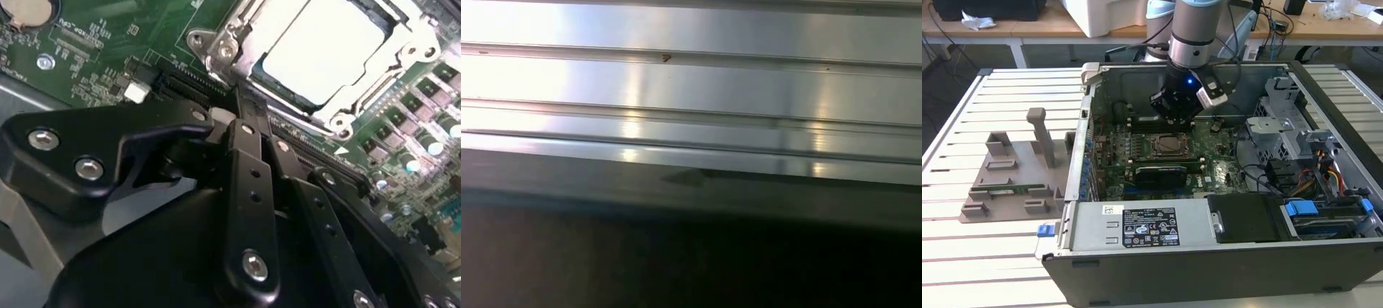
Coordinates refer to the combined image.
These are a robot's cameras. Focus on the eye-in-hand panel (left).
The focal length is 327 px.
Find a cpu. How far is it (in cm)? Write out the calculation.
Pixel: (324, 47)
Edges: (294, 90), (358, 9)
Span in pixels = √((358 - 294)² + (90 - 9)²) = 103 px
Physical span ≈ 4.4 cm
Depth = focal length · physical span / span in pixels = 327 · 4.4 / 103 = 14.0 cm
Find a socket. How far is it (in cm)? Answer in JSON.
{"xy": [231, 43], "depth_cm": 14.2}
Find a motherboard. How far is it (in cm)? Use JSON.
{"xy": [106, 2], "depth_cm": 13.7}
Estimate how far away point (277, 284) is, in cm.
6.3
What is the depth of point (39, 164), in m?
0.068
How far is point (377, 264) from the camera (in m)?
0.095
